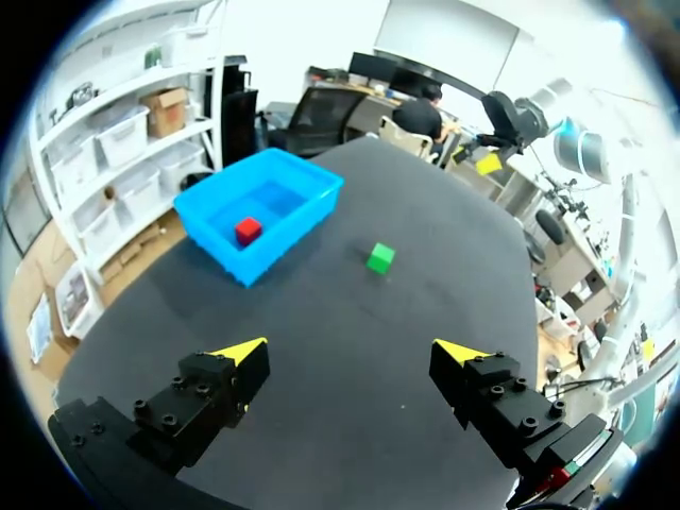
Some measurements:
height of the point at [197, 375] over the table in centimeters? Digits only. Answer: 17.4
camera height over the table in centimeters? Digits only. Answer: 25.7
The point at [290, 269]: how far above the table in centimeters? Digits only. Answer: 0.0
